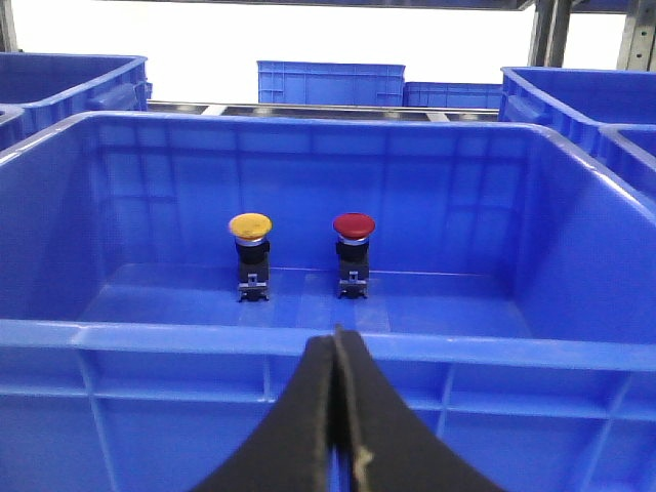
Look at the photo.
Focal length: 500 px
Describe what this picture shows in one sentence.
A dark gripper points into a blue bin holding two small black items, one with a yellow top and one with a red top, with more blue bins behind.
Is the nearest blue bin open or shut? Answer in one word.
Open
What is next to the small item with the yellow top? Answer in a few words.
A black item with a red top
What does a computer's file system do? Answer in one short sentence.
It organizes how files are stored and found on a drive.
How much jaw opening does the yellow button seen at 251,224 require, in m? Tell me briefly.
Approximately 0.036 metres.
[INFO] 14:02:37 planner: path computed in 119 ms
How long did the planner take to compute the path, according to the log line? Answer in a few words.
119 ms
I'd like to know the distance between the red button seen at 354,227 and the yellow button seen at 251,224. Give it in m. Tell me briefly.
About 0.088 metres apart.
